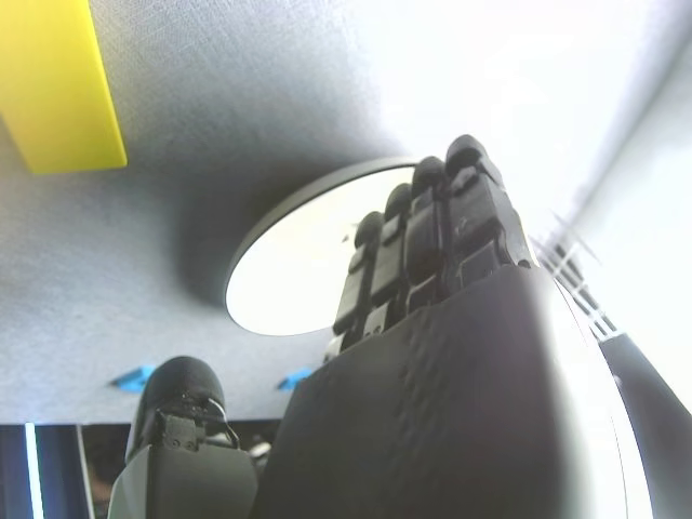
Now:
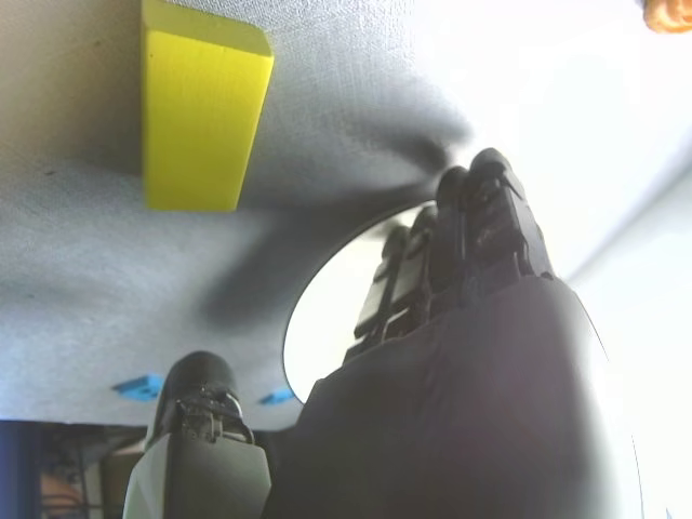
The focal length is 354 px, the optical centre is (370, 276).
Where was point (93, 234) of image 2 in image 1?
[9, 216]
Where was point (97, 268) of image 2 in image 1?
[31, 254]
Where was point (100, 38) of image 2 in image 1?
out of view
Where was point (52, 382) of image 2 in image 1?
[47, 382]
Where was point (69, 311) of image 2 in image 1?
[26, 304]
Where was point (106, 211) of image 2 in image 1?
[11, 189]
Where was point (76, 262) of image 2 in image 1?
[6, 249]
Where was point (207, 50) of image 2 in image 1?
out of view
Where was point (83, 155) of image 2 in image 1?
out of view
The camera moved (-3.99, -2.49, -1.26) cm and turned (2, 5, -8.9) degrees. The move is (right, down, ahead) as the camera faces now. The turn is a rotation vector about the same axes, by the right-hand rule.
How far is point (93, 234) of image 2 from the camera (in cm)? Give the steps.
Match in image 1: (9, 216)
Lens distortion: too large to triangulate
Depth by eye ~ 13.5 cm
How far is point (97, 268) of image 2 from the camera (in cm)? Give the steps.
Match in image 1: (31, 254)
Lens distortion: small
Corrected for the turn = (31, 254) rotated by (-2, -5, 8.9) degrees = (-24, 205)
Parallax in x = -24 - 97 = -121 px
Pixels from centre = -24 - 370 = -394 px
Depth = (focal length * move right - pixels from centre * move ahead) / parallax = (354 * (-3.99) - (-394) * (-1.26)) / (-121) = (-1412.46 - 496.44) / (-121) = -1908.9 / (-121) = 15.8 cm
